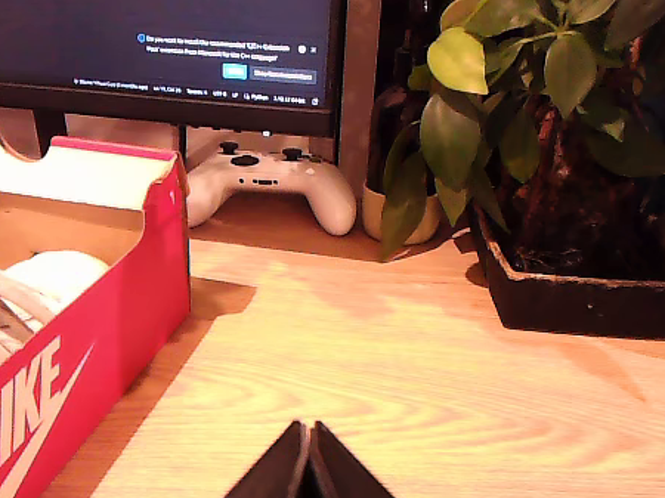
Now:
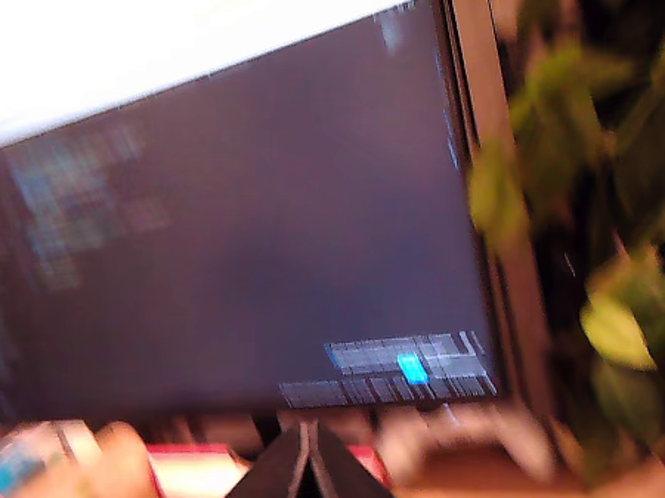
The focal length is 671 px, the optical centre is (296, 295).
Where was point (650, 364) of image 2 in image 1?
[484, 104]
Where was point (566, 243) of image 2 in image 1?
out of view
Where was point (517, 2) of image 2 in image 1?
out of view
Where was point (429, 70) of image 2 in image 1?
out of view
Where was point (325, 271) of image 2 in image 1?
out of view
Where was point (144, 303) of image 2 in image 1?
out of view
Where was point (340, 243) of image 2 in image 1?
out of view
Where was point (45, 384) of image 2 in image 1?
out of view
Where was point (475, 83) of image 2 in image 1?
out of view
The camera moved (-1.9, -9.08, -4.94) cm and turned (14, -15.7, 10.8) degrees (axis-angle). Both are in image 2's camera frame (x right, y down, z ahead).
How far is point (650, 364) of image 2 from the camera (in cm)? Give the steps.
In image 1: (484, 104)
Lens distortion: small
With the camera's turn undone = (484, 104) rotated by (-14, 15.7, -10.8) degrees = (661, 209)
Shift in y = 209 − 364 = -155 px
Pixels from centre = 209 − 295 = -86 px
Depth = (focal length × move down − pixels from centre × move ahead) ÷ shift = (671 × (-9.08) − (-86) × (-4.94)) ÷ (-155) = (-6092.68 − 424.84) ÷ (-155) = -6517.52 ÷ (-155) = 42.0 cm
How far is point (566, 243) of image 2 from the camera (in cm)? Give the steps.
In image 1: out of view, so can't triangulate
Estimated depth ≈ 54.5 cm
